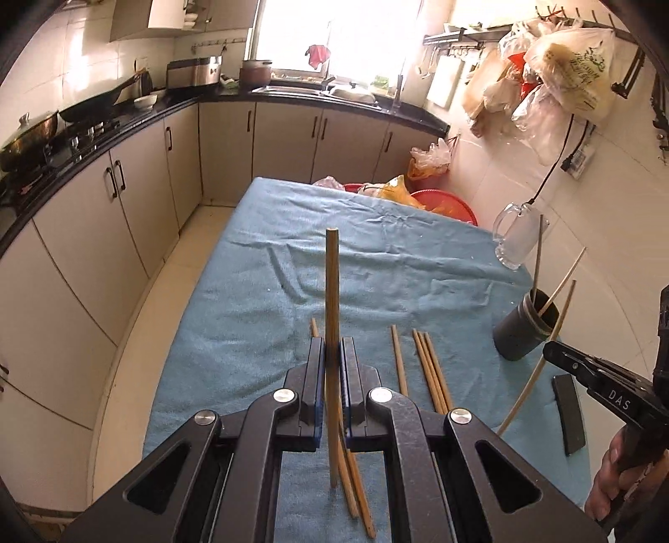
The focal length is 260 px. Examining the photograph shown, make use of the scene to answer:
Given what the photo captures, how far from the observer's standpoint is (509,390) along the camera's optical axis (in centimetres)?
29.7

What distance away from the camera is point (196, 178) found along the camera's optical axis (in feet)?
4.551

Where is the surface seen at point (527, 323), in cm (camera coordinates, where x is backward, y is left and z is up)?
(-29.2, -28.4, -6.6)

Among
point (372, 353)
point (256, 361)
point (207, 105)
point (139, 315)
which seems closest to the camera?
point (256, 361)

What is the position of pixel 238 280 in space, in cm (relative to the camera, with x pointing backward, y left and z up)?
(-33.9, 12.9, -0.2)

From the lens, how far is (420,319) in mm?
358

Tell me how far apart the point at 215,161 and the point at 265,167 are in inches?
13.02

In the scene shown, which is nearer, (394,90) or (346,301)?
(346,301)

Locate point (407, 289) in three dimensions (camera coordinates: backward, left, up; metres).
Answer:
(-0.395, -0.117, -0.017)

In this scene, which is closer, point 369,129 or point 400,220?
point 400,220

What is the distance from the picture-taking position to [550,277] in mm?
548

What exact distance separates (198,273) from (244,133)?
83.1 cm

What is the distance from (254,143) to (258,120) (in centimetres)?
14.8

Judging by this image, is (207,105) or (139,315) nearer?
(139,315)

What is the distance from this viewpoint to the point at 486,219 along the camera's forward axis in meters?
0.884

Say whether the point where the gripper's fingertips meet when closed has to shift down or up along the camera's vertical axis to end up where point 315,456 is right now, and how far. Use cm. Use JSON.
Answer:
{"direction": "down", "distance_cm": 14.2}

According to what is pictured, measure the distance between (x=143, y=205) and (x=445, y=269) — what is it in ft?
3.854

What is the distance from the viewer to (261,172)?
1.443 meters

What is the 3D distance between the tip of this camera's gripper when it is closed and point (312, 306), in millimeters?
208

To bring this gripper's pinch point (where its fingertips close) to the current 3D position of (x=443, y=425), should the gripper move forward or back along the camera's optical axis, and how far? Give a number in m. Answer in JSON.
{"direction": "back", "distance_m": 0.069}

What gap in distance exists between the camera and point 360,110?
116.4 cm

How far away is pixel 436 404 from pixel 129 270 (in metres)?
1.188

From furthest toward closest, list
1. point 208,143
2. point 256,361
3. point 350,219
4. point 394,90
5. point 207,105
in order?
1. point 394,90
2. point 208,143
3. point 207,105
4. point 350,219
5. point 256,361

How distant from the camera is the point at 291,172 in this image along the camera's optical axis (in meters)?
1.447

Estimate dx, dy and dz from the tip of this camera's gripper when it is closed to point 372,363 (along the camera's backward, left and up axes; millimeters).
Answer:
(-167, -48, -68)

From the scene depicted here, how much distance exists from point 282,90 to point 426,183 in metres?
1.040

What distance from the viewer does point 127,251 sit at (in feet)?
2.704
